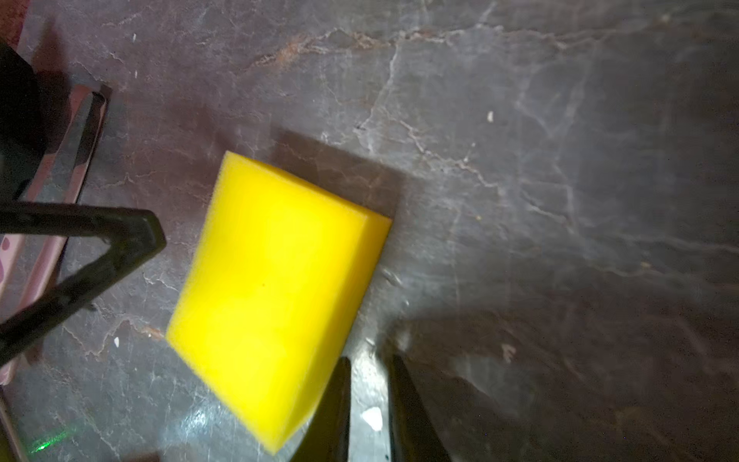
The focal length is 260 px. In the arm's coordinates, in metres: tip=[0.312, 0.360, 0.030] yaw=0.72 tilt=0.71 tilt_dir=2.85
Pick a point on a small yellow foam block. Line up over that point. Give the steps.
Small yellow foam block: at (291, 246)
Spot straight below the gripper: (377, 357)
Offset right in the picture ~ -0.020 m
Offset up in the picture ~ 0.043 m
Picture right, in the arm's axes = (cos(yaw), sin(yaw)) = (cos(0.72), sin(0.72)) = (0.752, 0.659)
Picture up, in the arm's axes = (-sin(yaw), cos(yaw)) = (-0.659, 0.752)
Move = offset right * picture right + offset up * picture up = -0.020 * (0.752, 0.659) + 0.043 * (-0.659, 0.752) = (-0.043, 0.019) m
Target = tip + move = (0.312, 0.360) + (-0.043, 0.019) = (0.269, 0.379) m
Length of the move = sqrt((-0.043)**2 + 0.019**2) = 0.047 m
Already lined up (within 0.02 m)? 0.047 >= 0.02, so no
